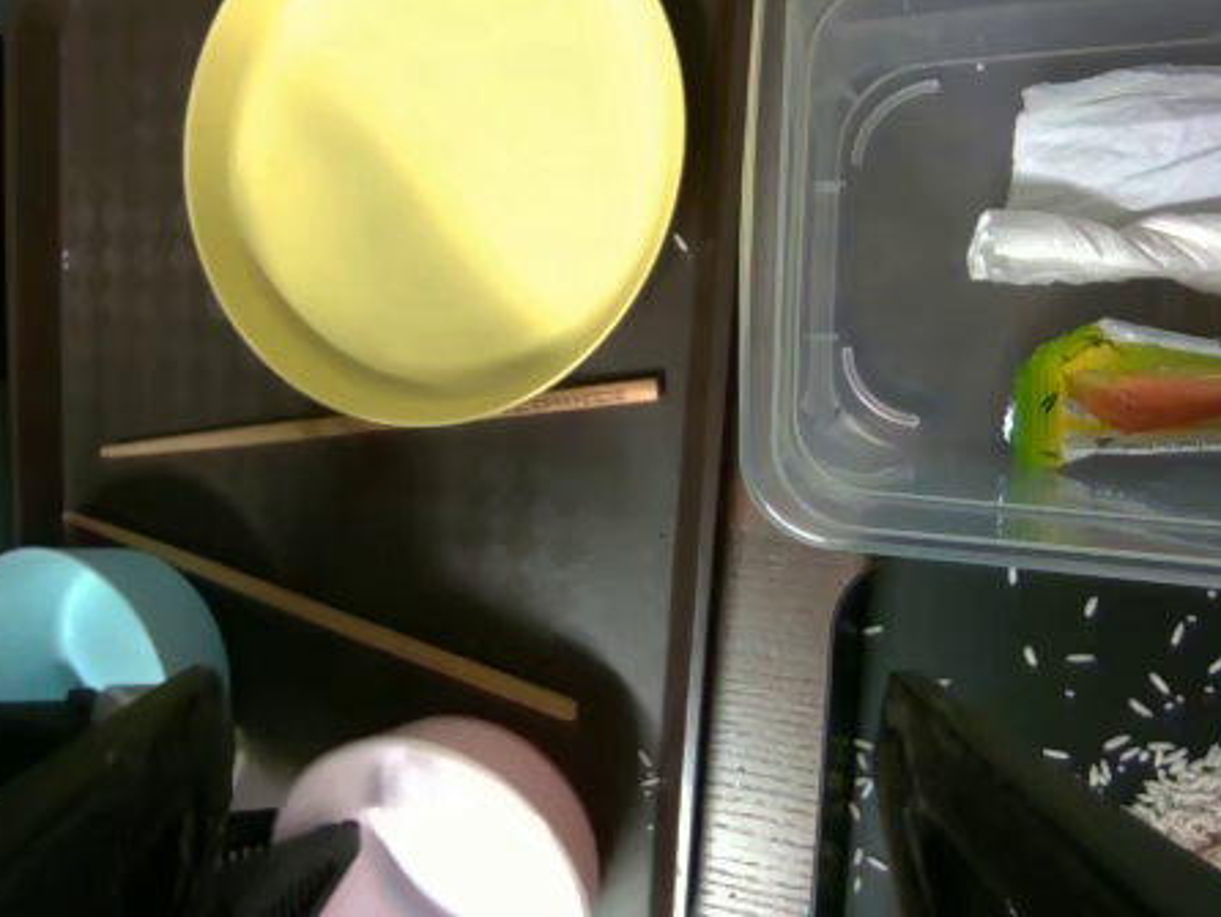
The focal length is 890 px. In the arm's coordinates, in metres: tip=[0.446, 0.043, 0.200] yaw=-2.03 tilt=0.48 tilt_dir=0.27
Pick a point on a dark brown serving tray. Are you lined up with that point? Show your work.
Dark brown serving tray: pixel (510, 535)
Going straight down, the gripper lands at: (750, 486)
Error right in the image: about -0.084 m
Error up in the image: about -0.024 m
Image right, in the arm's axes = (cos(yaw), sin(yaw)) = (cos(-2.03), sin(-2.03)) = (-0.443, -0.896)
Image up, in the arm's axes = (-sin(yaw), cos(yaw)) = (0.896, -0.443)
Move = error right * image right + error up * image up = -0.084 * (-0.443, -0.896) + (-0.024) * (0.896, -0.443) = (0.016, 0.086) m
New position = tip + move = (0.446, 0.043) + (0.016, 0.086) = (0.462, 0.129) m
Distance to move = sqrt(0.016^2 + 0.086^2) = 0.087 m
Lined up (within 0.02 m)? 0.087 >= 0.02, so no
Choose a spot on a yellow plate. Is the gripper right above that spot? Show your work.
Yellow plate: pixel (436, 110)
Going straight down, the gripper lands at: (750, 486)
Error right in the image: about -0.111 m
Error up in the image: about 0.126 m
Image right, in the arm's axes = (cos(yaw), sin(yaw)) = (cos(-2.03), sin(-2.03)) = (-0.443, -0.896)
Image up, in the arm's axes = (-sin(yaw), cos(yaw)) = (0.896, -0.443)
Move = error right * image right + error up * image up = -0.111 * (-0.443, -0.896) + 0.126 * (0.896, -0.443) = (0.162, 0.044) m
New position = tip + move = (0.446, 0.043) + (0.162, 0.044) = (0.608, 0.087) m
Distance to move = sqrt(0.162^2 + 0.044^2) = 0.168 m
Lined up (within 0.02 m)? 0.168 >= 0.02, so no
